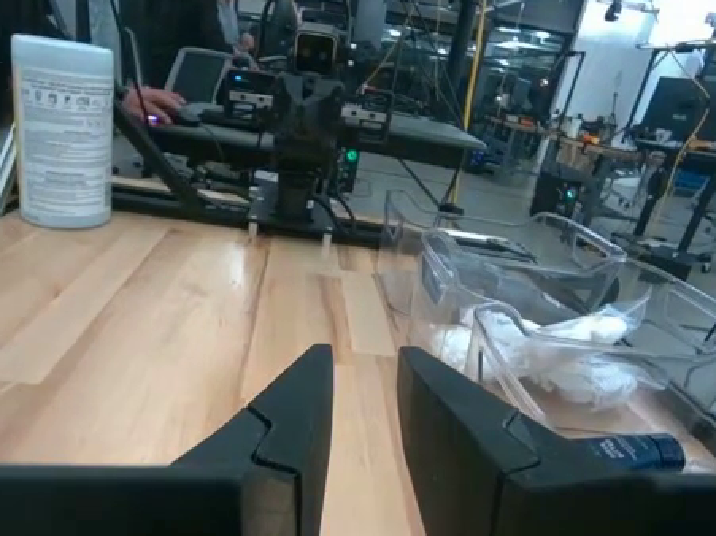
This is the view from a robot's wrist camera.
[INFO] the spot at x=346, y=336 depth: 19.6 in
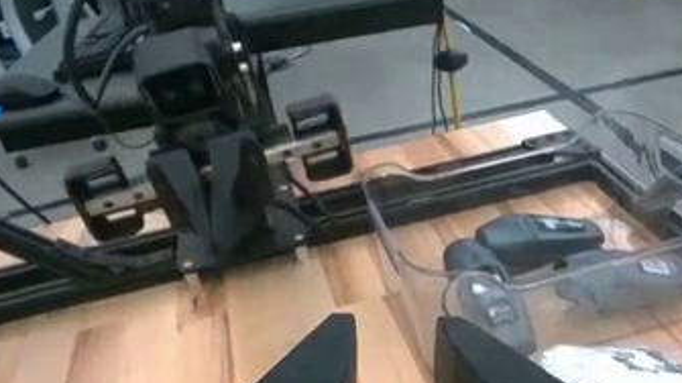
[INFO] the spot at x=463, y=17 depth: 170.2 in
